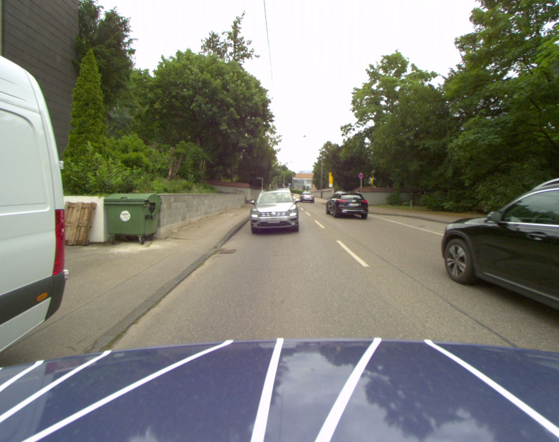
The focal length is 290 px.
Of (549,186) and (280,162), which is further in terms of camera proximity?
(280,162)

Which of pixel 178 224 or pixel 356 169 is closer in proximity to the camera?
pixel 178 224

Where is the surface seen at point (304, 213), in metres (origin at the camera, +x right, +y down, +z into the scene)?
(1.71, -0.50, 19.53)

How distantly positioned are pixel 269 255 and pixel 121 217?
4.28 m

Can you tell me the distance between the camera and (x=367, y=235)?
10447 mm

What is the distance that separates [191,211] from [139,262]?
5.79 m

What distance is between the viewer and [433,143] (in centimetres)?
1838

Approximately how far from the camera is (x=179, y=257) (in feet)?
24.4

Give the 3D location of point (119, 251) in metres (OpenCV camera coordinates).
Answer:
(-4.39, 0.82, 8.03)

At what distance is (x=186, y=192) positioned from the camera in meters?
16.2

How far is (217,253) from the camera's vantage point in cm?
834

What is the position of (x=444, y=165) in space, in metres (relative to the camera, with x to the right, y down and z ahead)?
(11.74, -3.93, 20.13)

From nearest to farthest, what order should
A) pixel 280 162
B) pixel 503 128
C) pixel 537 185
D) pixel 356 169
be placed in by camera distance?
pixel 503 128 < pixel 537 185 < pixel 356 169 < pixel 280 162

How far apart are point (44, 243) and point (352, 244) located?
7426 mm

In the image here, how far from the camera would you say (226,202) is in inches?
786

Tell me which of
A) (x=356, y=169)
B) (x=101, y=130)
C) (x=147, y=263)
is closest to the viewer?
(x=147, y=263)

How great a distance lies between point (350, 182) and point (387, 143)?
12.8 metres

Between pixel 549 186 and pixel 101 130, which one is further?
pixel 549 186

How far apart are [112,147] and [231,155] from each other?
16.7 metres

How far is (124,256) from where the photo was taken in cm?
745

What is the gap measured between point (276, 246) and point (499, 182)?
14.4 m

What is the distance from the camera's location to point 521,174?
15.7 meters

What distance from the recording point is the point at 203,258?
747cm
